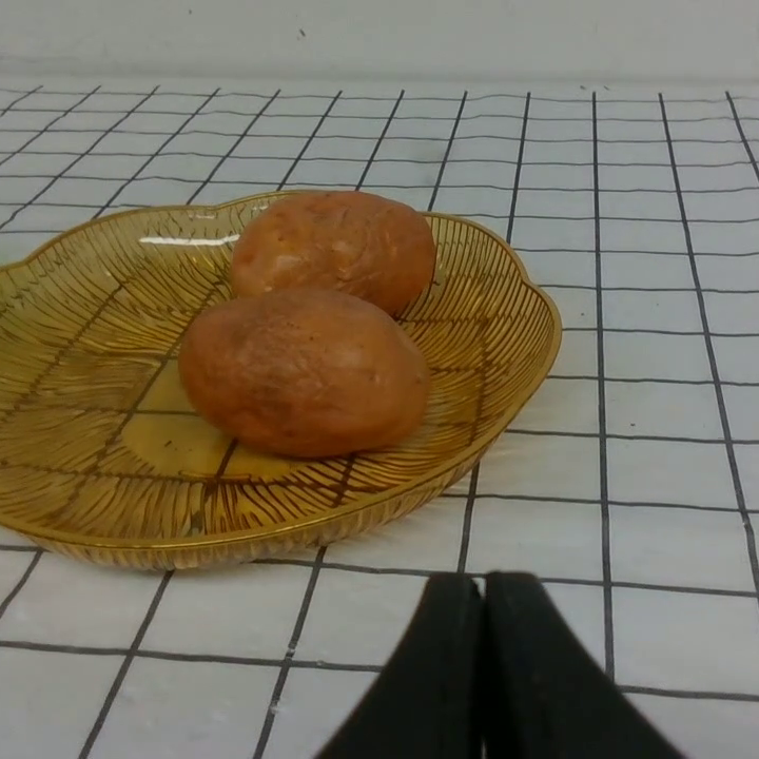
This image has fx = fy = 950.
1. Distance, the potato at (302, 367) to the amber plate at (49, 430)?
Estimated: 12.1 cm.
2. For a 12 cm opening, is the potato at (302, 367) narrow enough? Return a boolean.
true
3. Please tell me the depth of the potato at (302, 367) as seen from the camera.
Looks like 32.6 cm.
